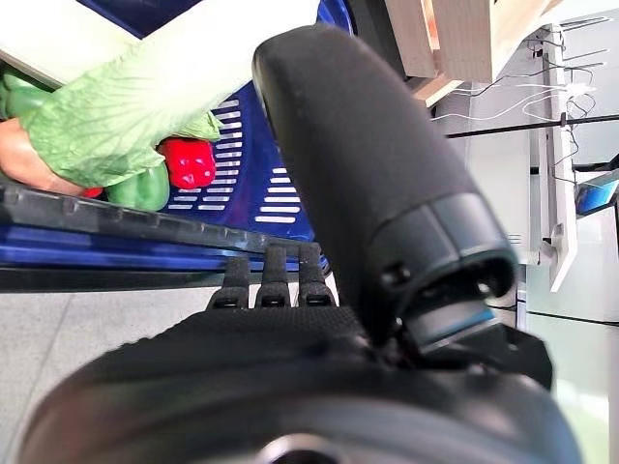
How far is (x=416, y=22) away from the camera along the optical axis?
0.958 ft

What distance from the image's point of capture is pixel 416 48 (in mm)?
322

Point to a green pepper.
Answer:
[141, 188]

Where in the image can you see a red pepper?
(190, 162)
